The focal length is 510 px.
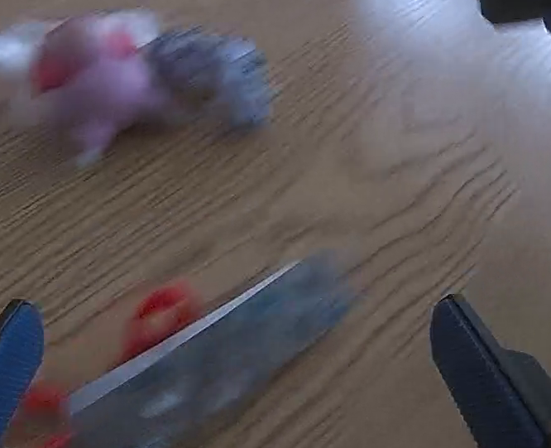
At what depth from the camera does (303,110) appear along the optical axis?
28.1 cm

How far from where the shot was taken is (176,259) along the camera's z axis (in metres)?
0.220

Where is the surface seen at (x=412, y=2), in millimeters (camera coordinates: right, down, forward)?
(112, -172, 365)

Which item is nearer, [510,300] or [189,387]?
[189,387]

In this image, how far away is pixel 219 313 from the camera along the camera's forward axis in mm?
177

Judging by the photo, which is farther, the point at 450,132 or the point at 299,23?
the point at 299,23

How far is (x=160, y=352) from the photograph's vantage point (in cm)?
16.6

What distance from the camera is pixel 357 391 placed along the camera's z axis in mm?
188

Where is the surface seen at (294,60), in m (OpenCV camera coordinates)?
(0.013, -0.102, 0.309)

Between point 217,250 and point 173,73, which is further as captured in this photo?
point 173,73

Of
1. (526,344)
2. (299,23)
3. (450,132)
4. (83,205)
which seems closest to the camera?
(526,344)

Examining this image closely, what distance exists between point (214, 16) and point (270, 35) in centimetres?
4.6

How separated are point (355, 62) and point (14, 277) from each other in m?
0.236

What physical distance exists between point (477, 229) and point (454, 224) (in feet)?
0.040

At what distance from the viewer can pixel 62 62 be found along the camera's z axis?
22.8cm

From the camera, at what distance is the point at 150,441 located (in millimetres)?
166

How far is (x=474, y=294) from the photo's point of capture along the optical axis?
214 mm

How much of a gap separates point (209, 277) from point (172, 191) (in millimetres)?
52

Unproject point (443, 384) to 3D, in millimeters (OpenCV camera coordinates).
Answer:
(67, 65, 189)

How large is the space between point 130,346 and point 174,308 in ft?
0.078

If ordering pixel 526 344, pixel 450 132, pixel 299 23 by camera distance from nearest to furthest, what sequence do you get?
pixel 526 344 → pixel 450 132 → pixel 299 23

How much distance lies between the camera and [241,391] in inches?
7.10

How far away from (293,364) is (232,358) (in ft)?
0.095
